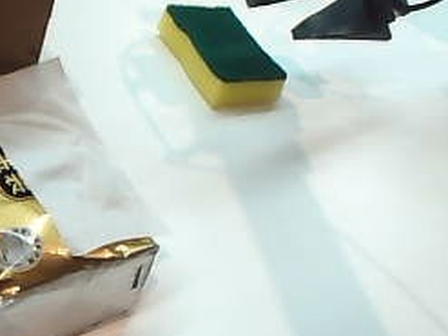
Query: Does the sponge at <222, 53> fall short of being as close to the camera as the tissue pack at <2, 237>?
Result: Yes
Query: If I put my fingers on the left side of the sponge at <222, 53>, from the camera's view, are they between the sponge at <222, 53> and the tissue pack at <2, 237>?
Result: Yes
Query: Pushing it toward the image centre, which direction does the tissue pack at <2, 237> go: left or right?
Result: Right
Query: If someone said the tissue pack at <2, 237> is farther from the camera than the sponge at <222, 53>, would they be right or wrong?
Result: Wrong
